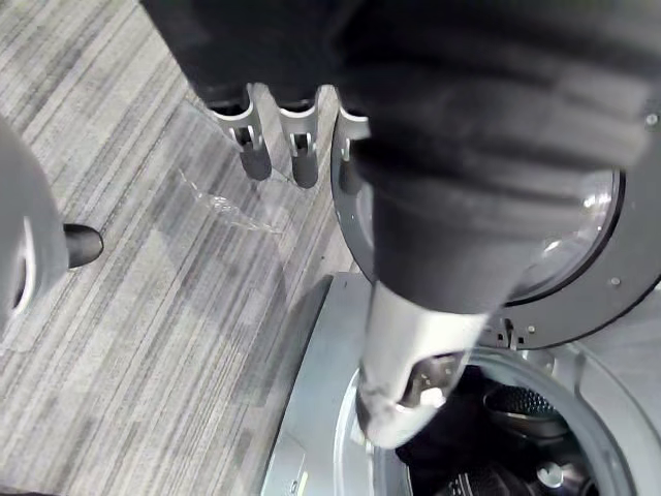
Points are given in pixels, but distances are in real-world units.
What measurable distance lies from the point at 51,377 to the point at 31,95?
40.8 centimetres

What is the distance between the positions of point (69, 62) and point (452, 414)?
76.8 cm

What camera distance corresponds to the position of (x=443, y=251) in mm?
50

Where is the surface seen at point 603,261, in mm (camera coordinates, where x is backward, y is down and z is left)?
(-277, 4, -237)

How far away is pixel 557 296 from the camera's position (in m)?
0.313

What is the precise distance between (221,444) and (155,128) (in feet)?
1.931

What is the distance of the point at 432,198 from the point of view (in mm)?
47

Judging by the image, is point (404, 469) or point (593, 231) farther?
point (404, 469)

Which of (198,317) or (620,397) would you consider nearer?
(620,397)

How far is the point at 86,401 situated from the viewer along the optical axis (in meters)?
0.477

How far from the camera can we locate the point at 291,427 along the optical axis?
0.643 meters

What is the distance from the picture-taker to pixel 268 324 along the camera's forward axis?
2.157 ft

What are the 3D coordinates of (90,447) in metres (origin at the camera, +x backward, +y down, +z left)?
(-0.478, 0.296, 0.385)

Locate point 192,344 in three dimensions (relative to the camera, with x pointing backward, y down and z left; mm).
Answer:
(-567, 159, 267)

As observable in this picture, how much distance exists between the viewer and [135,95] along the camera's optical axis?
1.689 feet

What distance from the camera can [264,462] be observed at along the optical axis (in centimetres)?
64.9

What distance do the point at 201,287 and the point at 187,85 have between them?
369 mm

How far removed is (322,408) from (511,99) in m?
0.645

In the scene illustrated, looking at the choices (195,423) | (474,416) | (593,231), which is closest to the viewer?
(593,231)

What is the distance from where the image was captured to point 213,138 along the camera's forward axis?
59.1 centimetres

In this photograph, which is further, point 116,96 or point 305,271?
point 305,271

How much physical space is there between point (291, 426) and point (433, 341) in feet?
2.236

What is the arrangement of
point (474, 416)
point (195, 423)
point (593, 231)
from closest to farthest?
point (593, 231) → point (474, 416) → point (195, 423)
